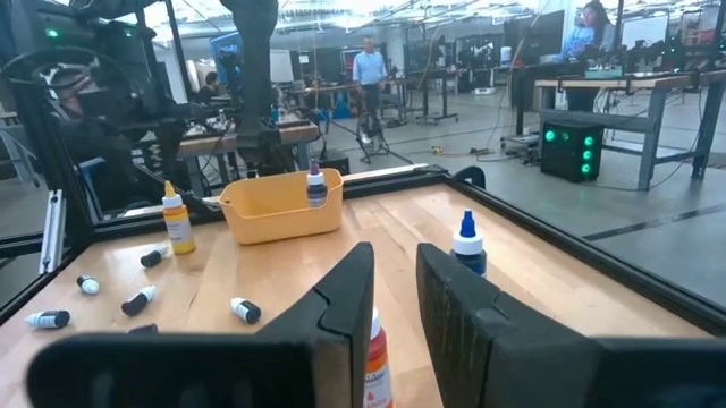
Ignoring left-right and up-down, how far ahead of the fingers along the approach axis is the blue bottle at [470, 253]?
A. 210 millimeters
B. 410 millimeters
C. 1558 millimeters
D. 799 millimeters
A. 210 millimeters
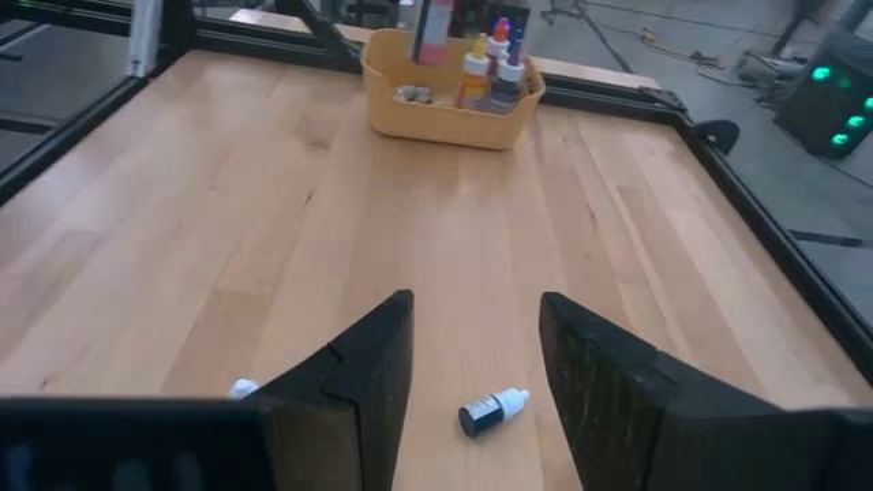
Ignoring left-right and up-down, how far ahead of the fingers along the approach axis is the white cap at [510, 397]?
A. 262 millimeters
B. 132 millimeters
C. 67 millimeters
B. 132 millimeters
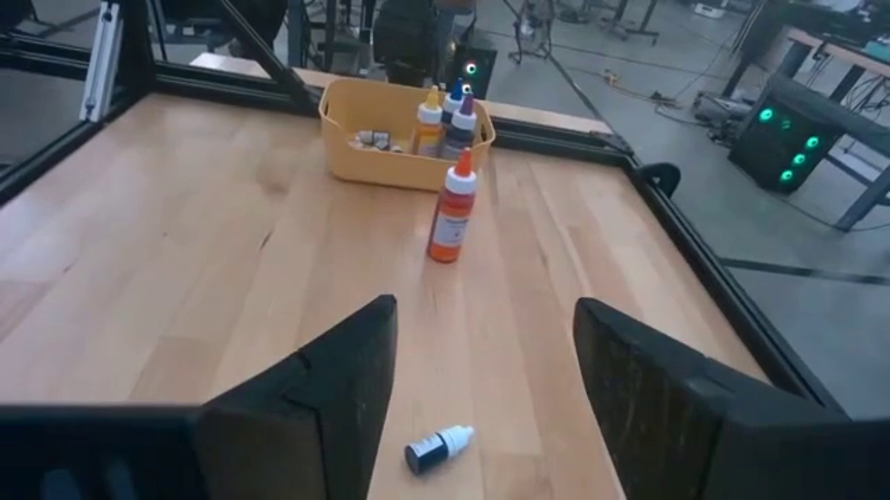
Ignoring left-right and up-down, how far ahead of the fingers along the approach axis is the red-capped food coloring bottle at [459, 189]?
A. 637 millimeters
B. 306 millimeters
B. 306 millimeters
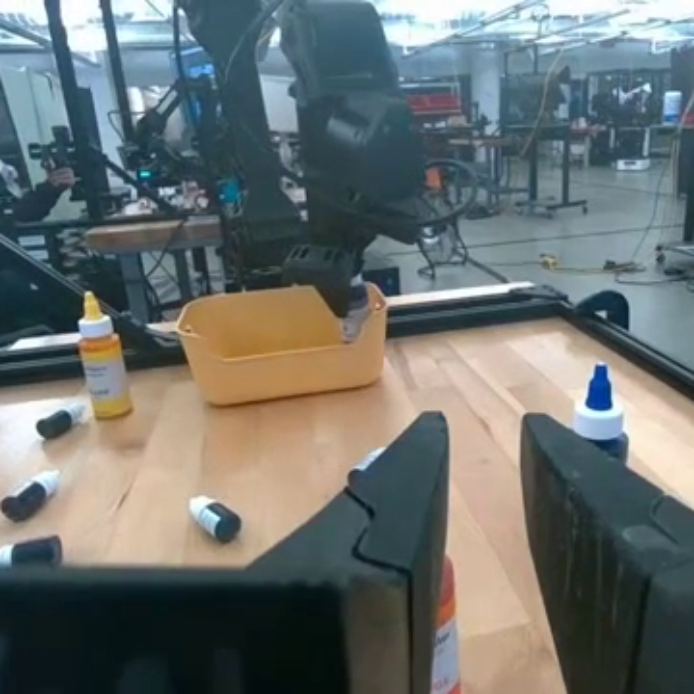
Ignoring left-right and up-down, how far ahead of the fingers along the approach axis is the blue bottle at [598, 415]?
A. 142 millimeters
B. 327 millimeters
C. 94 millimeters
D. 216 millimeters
D. 216 millimeters
